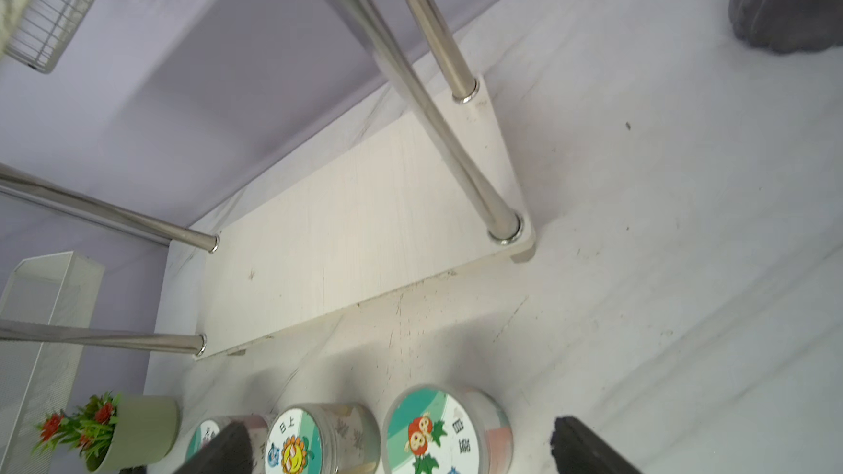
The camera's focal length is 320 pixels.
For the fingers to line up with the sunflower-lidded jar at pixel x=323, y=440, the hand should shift 0.070 metres to the left.
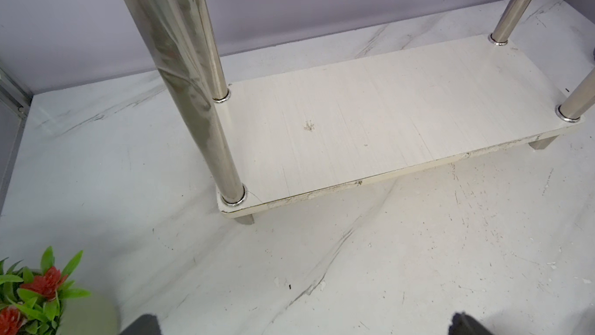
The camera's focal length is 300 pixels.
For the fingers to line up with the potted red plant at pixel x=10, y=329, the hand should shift 0.230 metres to the left.
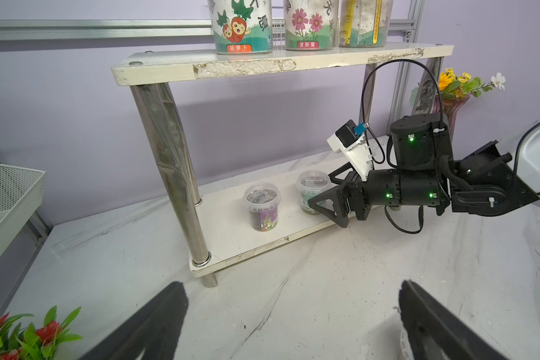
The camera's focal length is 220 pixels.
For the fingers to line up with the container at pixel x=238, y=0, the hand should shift 0.066 metres to the left.
